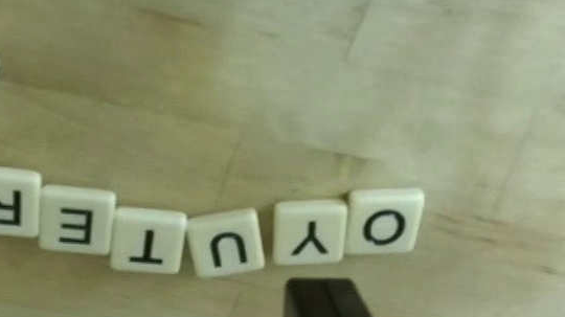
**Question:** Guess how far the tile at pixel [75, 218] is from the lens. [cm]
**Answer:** 19.5 centimeters

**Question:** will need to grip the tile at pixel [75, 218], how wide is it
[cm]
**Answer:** 1.7 centimeters

